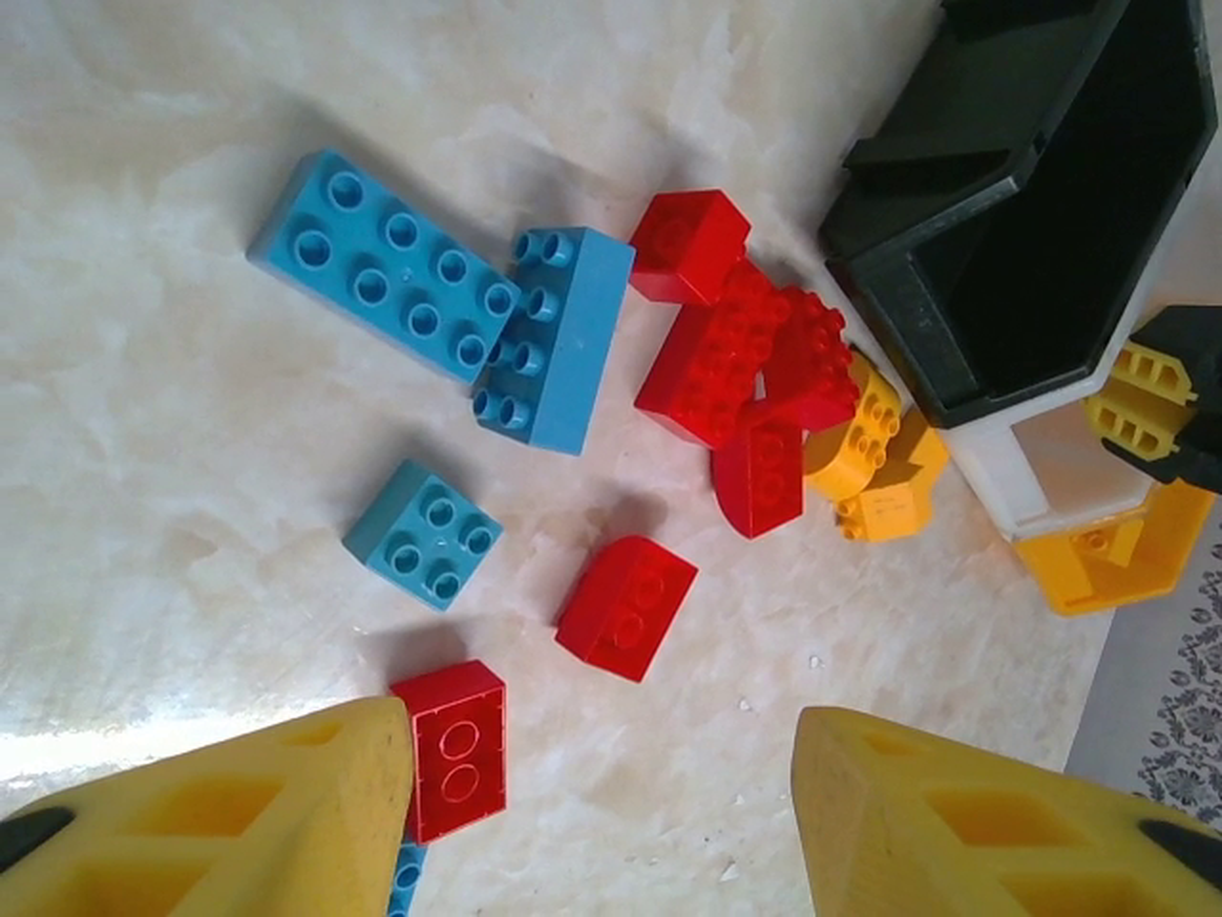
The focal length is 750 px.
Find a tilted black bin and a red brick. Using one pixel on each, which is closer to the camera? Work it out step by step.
Tilted black bin: at (1020, 213), depth ≈ 37.9 cm
Red brick: at (453, 749), depth ≈ 23.5 cm
Comparison: 23.5 < 37.9
Answer: red brick
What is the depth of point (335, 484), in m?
0.215
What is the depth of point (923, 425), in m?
0.374
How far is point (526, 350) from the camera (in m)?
0.218
